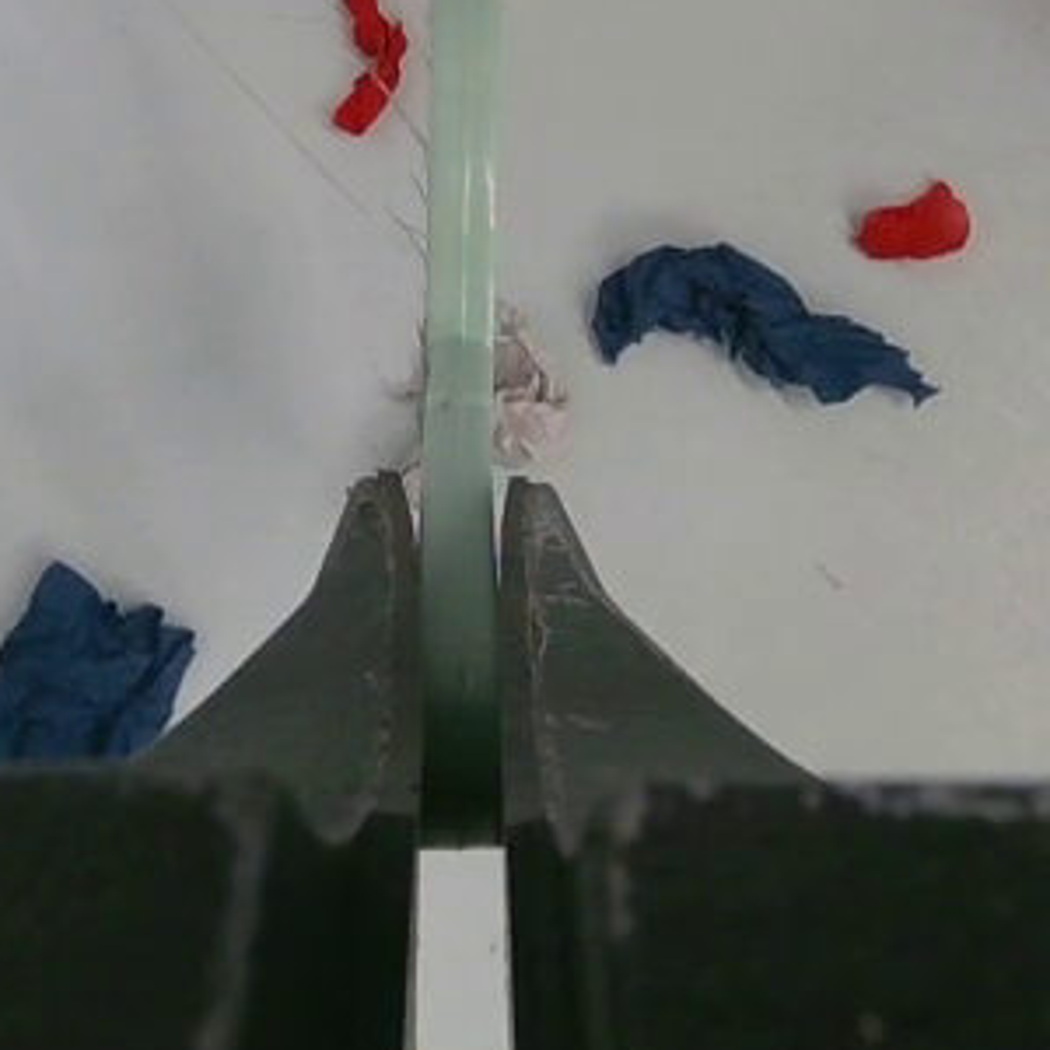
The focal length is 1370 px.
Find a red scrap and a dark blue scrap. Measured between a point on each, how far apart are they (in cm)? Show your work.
Red scrap: pixel (929, 229), depth ≈ 43.2 cm
Dark blue scrap: pixel (719, 292), depth ≈ 43.2 cm
Difference in the image plane ≈ 7.0 cm
Depth difference = 43.2 - 43.2 = 0.0 cm
Total distance = sqrt(difference in the image plane^2 + depth difference^2) = sqrt(7.0^2 + 0.0^2) = 7.0 cm
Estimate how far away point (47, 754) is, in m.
0.426
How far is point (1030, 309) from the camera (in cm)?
43.0
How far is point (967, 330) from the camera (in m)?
0.430
